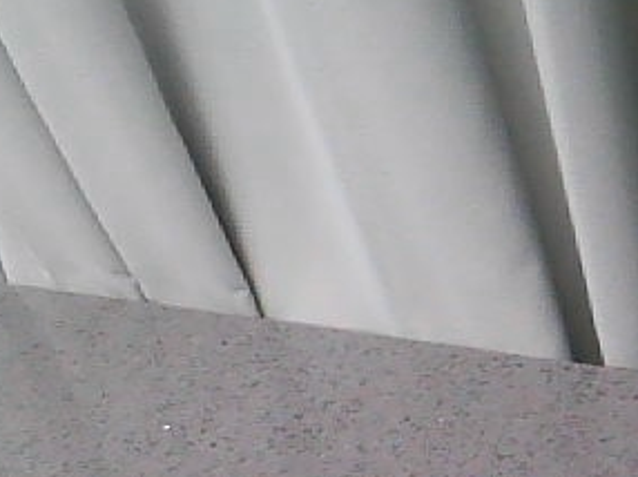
farther item, the point at (433, 366) vs the point at (94, 306) = The point at (94, 306).
sensor-to-point at (404, 32) distance = 0.465 m.
lens-to-point at (284, 27) distance = 0.494 m.
the point at (436, 94) observed depth = 0.476 m.
the point at (369, 103) depth value = 0.492 m.
